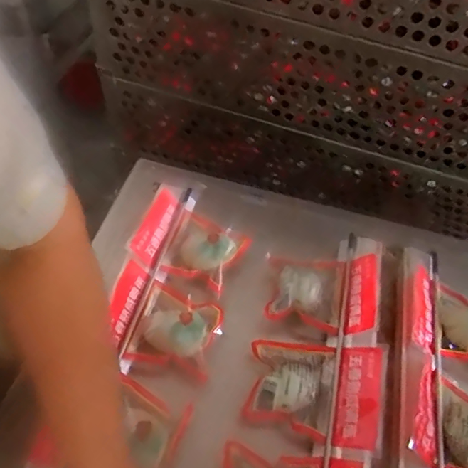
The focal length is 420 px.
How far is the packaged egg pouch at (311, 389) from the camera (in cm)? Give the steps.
Edges: (243, 407), (382, 406)
Physical size ≈ 12.6 cm
Size in the image = sqrt((382 - 243)^2 + (407 - 406)^2) = 139 px
Depth = focal length * physical size / size in the image = 420 * 12.6 / 139 = 38.1 cm
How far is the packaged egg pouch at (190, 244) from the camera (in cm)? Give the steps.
Edges: (147, 210), (237, 261)
Physical size ≈ 11.5 cm
Size in the image = sqrt((237 - 147)^2 + (261 - 210)^2) = 103 px
Depth = focal length * physical size / size in the image = 420 * 11.5 / 103 = 46.9 cm
